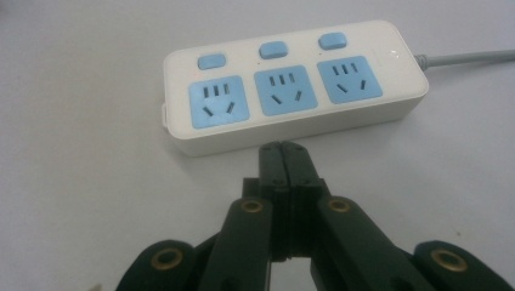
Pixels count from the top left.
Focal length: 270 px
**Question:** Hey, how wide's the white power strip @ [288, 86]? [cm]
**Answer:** 7.3

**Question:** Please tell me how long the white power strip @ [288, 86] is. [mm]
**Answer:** 167

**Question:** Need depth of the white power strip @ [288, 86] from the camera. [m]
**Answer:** 0.166

